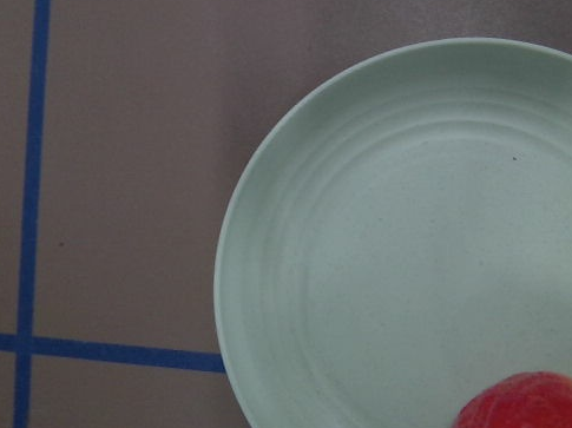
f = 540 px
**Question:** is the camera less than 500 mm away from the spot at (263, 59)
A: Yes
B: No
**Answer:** A

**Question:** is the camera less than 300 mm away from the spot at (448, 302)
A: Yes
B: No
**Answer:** A

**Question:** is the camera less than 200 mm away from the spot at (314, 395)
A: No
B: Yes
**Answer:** A

